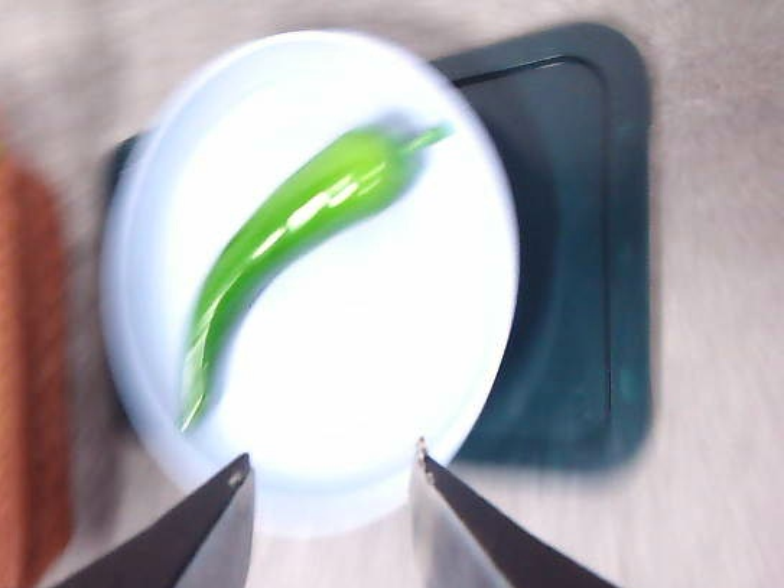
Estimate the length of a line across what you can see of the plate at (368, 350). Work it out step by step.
Physical size ~ 21.2 cm
Edges: (309, 32), (309, 533)
Size in the image = 533 - 32 = 501 px
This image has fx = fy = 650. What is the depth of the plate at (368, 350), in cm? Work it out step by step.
Distance from the camera = focal length * physical size / size in the image = 650 * 21.2 / 501 = 27.5 cm
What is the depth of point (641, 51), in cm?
21.7
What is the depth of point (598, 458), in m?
0.231
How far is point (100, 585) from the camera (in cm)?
8.1
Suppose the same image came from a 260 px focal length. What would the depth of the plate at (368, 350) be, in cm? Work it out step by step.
Distance from the camera = focal length * physical size / size in the image = 260 * 21.2 / 501 = 11.0 cm
